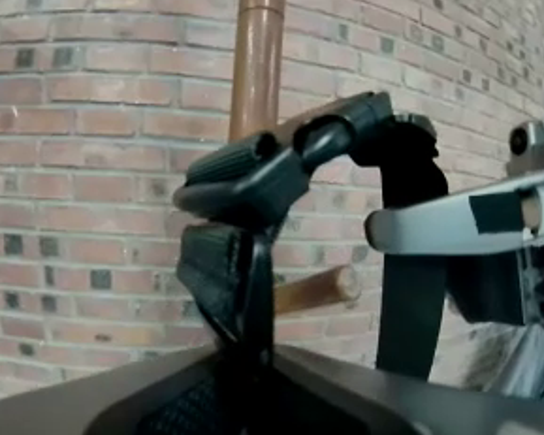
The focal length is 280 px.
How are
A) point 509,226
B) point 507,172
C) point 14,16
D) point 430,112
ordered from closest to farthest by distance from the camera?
point 509,226 → point 14,16 → point 430,112 → point 507,172

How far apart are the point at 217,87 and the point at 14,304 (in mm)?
588

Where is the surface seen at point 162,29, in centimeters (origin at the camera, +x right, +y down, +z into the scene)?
(-19.0, -33.8, 42.5)

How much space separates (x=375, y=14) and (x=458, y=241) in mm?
634

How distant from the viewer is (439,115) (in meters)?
0.626

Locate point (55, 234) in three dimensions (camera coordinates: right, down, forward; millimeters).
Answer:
(-394, 34, 435)

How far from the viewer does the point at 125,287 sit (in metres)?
0.489

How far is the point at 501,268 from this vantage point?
136mm

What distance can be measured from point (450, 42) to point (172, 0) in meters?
0.674

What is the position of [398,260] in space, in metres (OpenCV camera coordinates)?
(0.068, 0.023, 0.147)

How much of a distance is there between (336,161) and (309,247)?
18.5 cm

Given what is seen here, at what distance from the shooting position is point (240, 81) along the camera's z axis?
0.172 metres

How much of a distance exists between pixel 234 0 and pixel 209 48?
0.110 metres

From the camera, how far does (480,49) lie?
64.1cm

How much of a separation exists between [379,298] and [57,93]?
0.808m

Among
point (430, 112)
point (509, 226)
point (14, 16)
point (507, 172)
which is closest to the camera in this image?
point (509, 226)

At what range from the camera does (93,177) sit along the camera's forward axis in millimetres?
440

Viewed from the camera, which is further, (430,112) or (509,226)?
(430,112)

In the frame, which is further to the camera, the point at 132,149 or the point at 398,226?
the point at 132,149

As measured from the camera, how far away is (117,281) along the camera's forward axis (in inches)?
19.02

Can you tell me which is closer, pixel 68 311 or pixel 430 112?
pixel 68 311

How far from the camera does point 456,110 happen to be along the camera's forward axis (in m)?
0.640

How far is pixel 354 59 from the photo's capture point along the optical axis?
53.8 cm
